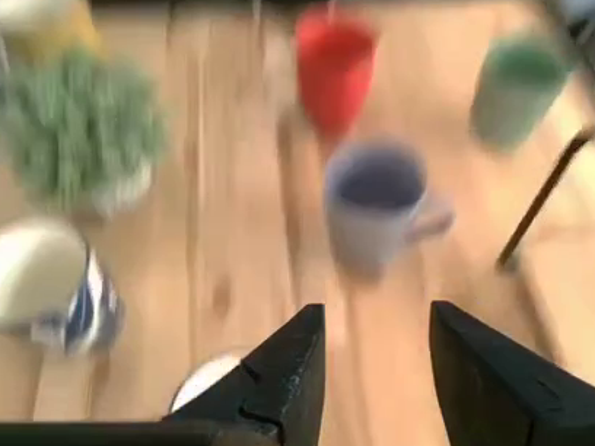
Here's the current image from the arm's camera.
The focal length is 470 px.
How far forward must the end effector still travel before its fingertips draw level with the red mug at pixel [336, 42]? Answer in a sentence.

The fingertips would draw level with the red mug at pixel [336, 42] after a forward move of 441mm.

How far forward is the blue-grey mug at pixel [35, 283], measured from the fingertips along where the gripper points? Answer in a sentence.

For the fingertips to be even with the blue-grey mug at pixel [35, 283], the arm must advance 224mm.

In the image from the wrist camera, what shift lines the gripper up on the red mug at pixel [336, 42]? Answer in a sentence.

Relative to where the gripper currently aims, the red mug at pixel [336, 42] lies 10mm to the left and 77mm up.

Which side of the fingers is the blue-grey mug at pixel [35, 283] on, and how far over? Answer in a sentence.

The lateral move that lines the hand up with the blue-grey mug at pixel [35, 283] is 236mm to the left.

